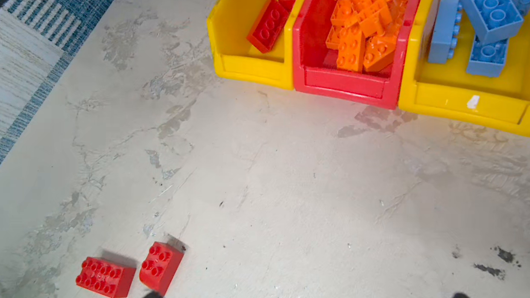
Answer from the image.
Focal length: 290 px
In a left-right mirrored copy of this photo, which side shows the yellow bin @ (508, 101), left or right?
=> Left
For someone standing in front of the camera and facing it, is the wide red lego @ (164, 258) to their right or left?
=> Right
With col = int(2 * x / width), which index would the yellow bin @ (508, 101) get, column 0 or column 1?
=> Column 1
